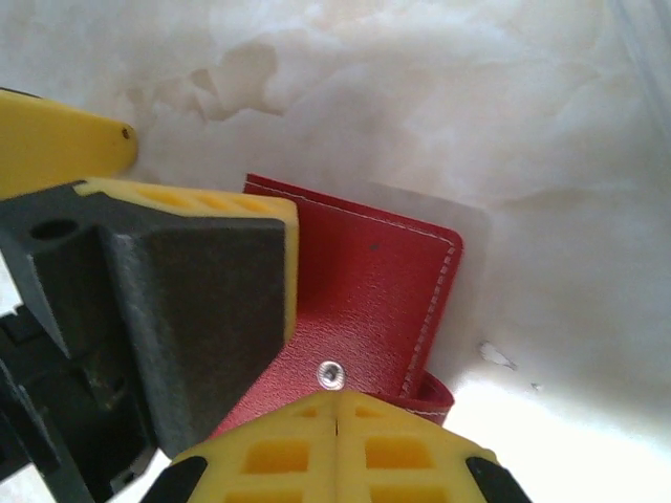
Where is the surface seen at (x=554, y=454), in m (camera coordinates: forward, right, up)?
(0.118, 0.063, -0.057)

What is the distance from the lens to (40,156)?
0.150 m

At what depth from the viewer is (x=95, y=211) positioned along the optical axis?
6.7 centimetres

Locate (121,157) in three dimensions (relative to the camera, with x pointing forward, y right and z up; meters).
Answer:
(0.173, -0.091, 0.042)

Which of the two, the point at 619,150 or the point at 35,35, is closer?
the point at 619,150

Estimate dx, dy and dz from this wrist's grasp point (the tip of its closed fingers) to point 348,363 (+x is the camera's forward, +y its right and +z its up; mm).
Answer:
(32, 3, 3)

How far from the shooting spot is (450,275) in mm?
119

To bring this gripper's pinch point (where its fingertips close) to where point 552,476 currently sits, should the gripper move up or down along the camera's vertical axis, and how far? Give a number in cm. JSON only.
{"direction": "down", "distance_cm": 2.9}

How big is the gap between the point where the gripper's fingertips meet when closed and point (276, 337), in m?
0.024

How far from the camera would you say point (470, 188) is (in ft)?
0.397

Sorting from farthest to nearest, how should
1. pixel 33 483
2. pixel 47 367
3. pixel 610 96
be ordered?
pixel 33 483 > pixel 610 96 > pixel 47 367

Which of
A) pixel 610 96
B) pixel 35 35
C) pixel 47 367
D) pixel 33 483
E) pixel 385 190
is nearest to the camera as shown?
pixel 47 367

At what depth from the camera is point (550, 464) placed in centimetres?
11.9

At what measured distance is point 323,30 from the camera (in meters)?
0.136

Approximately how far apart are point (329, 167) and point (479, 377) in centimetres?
8.2

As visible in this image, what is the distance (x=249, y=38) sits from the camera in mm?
148

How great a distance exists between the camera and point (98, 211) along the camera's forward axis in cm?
6.7

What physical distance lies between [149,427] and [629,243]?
12.4 centimetres

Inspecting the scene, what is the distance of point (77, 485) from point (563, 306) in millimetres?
121

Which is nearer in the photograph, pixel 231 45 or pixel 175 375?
pixel 175 375

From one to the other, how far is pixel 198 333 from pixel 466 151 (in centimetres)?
8.9

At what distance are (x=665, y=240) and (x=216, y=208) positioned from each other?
110 millimetres

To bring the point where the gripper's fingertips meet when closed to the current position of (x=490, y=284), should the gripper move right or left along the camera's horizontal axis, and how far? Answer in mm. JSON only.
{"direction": "right", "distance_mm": 45}

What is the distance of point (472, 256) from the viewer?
123mm

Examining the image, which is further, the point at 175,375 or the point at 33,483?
the point at 33,483

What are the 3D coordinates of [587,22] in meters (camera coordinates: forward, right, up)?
(0.105, 0.065, 0.060)

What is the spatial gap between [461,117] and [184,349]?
0.097 metres
